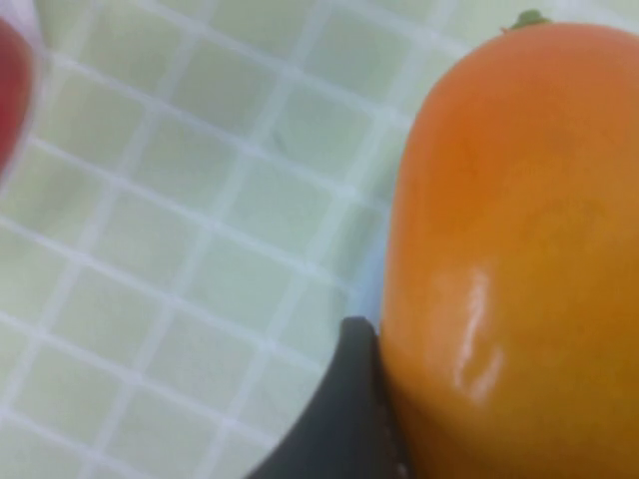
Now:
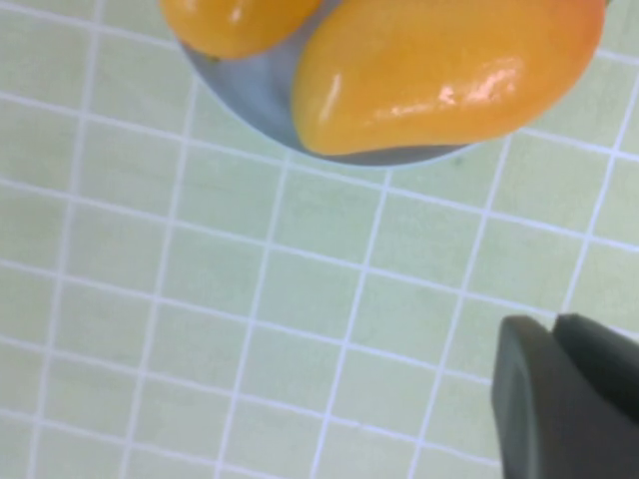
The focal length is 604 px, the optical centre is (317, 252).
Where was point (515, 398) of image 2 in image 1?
on the gripper
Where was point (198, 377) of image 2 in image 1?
out of view
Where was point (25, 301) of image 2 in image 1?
out of view
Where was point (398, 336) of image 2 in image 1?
out of view
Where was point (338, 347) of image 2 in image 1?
out of view
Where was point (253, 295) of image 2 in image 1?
out of view
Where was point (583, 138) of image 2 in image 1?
out of view
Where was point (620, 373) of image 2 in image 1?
on the gripper
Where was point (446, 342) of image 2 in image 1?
out of view
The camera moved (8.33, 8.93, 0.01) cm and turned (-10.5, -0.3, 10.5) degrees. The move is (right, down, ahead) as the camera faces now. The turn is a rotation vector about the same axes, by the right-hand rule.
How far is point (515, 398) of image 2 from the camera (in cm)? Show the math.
Match in image 1: it moves with the camera, so can't triangulate
Depth ≈ 10.6 cm
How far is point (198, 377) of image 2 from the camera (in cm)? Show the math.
Match in image 1: out of view, so can't triangulate
Depth ≈ 31.1 cm
